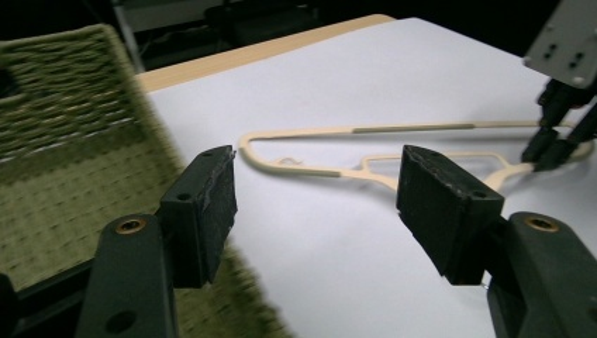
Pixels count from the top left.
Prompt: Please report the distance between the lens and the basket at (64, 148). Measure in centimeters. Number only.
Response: 33.4

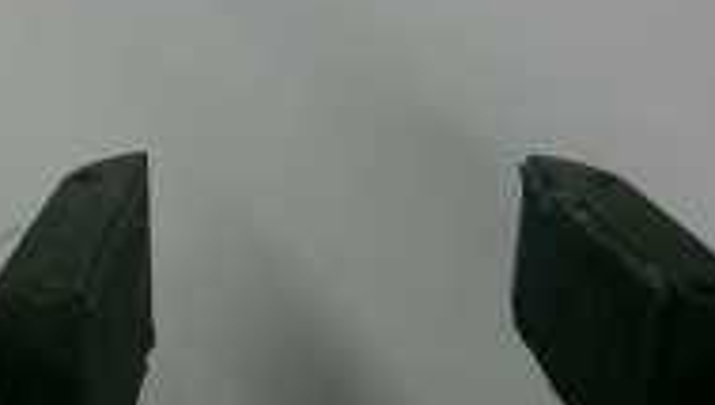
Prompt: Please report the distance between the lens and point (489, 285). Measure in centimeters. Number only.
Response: 15.3

